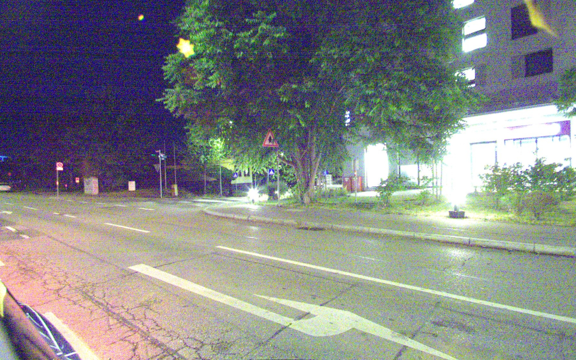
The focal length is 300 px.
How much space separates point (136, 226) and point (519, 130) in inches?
781

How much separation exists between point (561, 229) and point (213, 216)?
1042cm

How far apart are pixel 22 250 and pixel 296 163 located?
9910 millimetres

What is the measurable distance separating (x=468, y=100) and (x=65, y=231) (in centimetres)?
1187

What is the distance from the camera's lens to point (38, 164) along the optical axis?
37.4 meters

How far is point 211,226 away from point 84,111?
29914 mm

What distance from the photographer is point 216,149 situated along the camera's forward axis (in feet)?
99.0

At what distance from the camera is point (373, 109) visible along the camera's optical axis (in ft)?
26.8

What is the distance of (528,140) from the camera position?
55.5 ft

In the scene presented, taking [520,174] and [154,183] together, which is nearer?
[520,174]

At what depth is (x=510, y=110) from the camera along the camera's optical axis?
14.9 m

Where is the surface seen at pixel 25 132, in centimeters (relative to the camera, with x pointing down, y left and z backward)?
(-680, 3856, -4481)

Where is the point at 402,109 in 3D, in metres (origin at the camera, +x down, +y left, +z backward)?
(-1.93, -3.43, -8.61)

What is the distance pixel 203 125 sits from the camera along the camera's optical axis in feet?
39.4

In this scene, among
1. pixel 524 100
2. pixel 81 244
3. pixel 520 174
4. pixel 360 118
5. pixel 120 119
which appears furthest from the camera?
pixel 120 119

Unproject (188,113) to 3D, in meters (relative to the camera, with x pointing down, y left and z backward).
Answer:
(-2.34, 3.50, -11.08)

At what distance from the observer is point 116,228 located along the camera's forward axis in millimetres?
9160

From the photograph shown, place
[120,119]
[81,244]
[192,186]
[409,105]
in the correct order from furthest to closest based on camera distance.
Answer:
[192,186] → [120,119] → [409,105] → [81,244]

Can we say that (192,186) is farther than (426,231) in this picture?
Yes

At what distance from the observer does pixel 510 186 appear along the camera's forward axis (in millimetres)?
9789

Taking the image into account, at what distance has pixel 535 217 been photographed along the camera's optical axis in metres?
7.90

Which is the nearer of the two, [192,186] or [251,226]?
[251,226]

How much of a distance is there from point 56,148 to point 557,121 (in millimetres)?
50374
